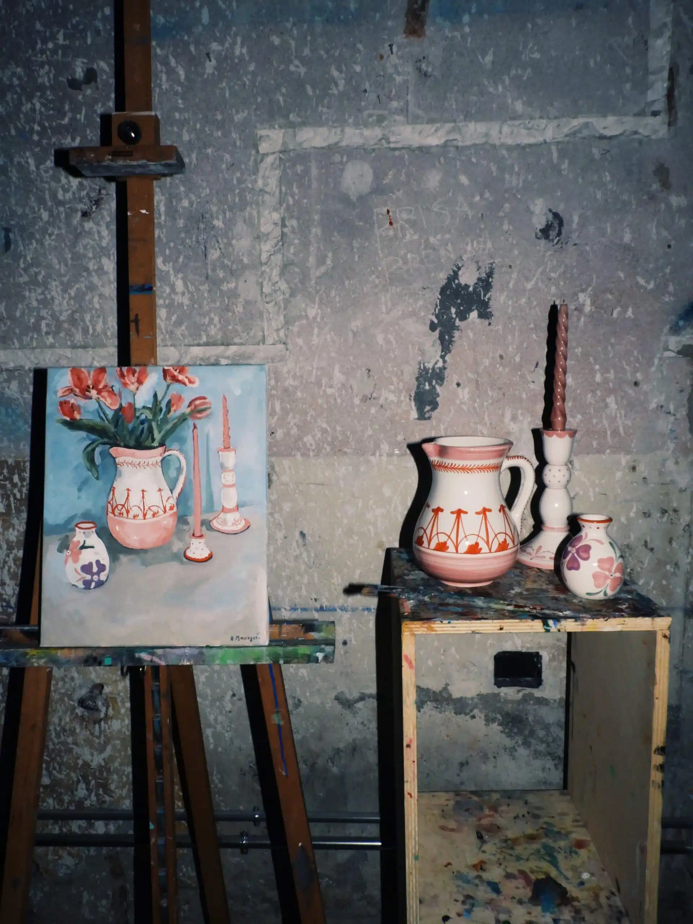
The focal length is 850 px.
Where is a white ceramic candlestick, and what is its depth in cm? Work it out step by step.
Location: (553, 500)
Edges: (541, 566), (563, 430)
Apparent size = √((563 − 541)² + (566 − 430)²) = 138 px
Real size ≈ 21.9 cm
Depth = focal length × real size ÷ apparent size = 850 × 21.9 ÷ 138 = 134.9 cm
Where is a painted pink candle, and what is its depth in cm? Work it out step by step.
Location: (560, 370)
Edges: (557, 429), (563, 305)
Apparent size = √((563 − 557)² + (429 − 305)²) = 124 px
Real size ≈ 19.6 cm
Depth = focal length × real size ÷ apparent size = 850 × 19.6 ÷ 124 = 134.4 cm
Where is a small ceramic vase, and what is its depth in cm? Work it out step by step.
Location: (592, 560)
Edges: (592, 514), (593, 599)
Apparent size = √((593 − 592)² + (599 − 514)²) = 85 px
Real size ≈ 12.2 cm
Depth = focal length × real size ÷ apparent size = 850 × 12.2 ÷ 85 = 122.0 cm
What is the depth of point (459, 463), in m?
1.245
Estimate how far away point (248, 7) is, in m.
1.398
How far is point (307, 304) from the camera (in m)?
1.458
